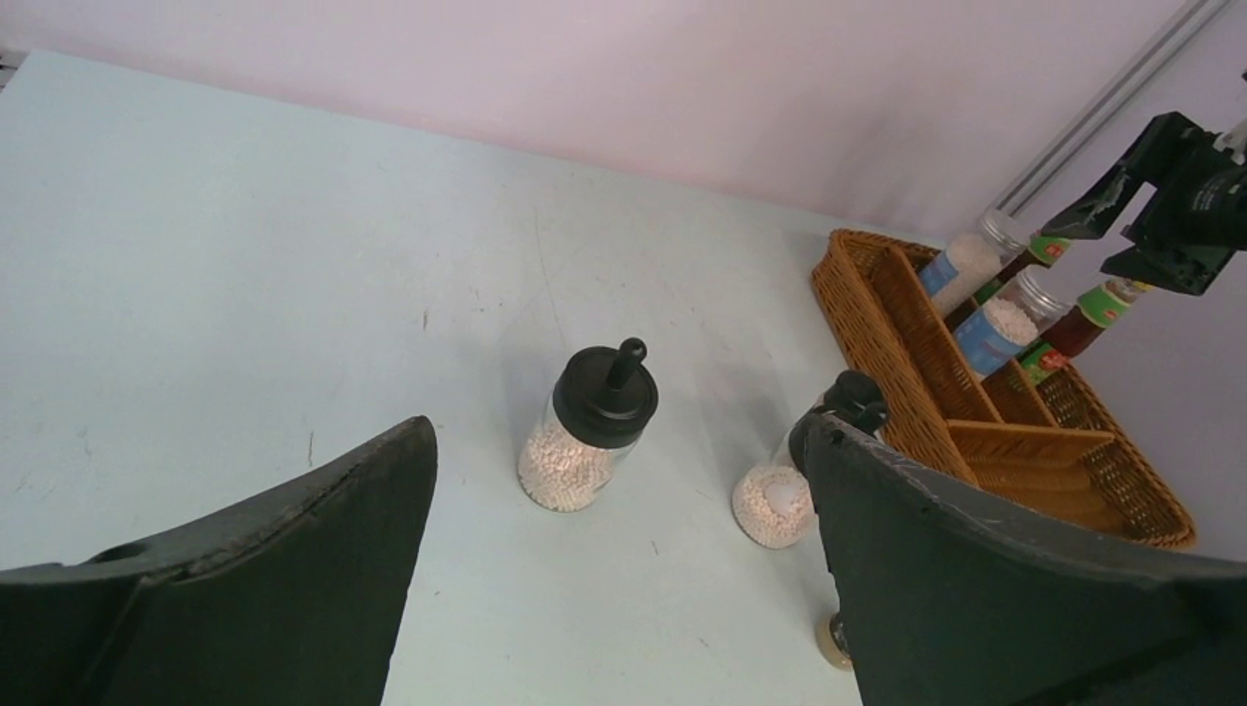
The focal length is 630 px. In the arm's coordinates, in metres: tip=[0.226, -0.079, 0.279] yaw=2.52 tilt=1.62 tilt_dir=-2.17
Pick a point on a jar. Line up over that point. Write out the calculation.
Jar: at (603, 397)
Where the gripper would land: below the picture
Gap right in the picture ≈ 0.049 m
Gap up in the picture ≈ 0.145 m
Picture right, in the arm's axes = (cos(yaw), sin(yaw)) = (cos(2.52), sin(2.52)) = (-0.813, 0.582)
Picture up, in the arm's axes = (-sin(yaw), cos(yaw)) = (-0.582, -0.813)
Move = gap right × picture right + gap up × picture up = 0.049 × (-0.813, 0.582) + 0.145 × (-0.582, -0.813) = (-0.124, -0.089) m
New position = tip + move = (0.226, -0.079) + (-0.124, -0.089) = (0.102, -0.168) m
Distance to move = √((-0.124)² + (-0.089)²) = 0.153 m
Lined up already (within 0.02 m)? 0.153 ≥ 0.02, so no
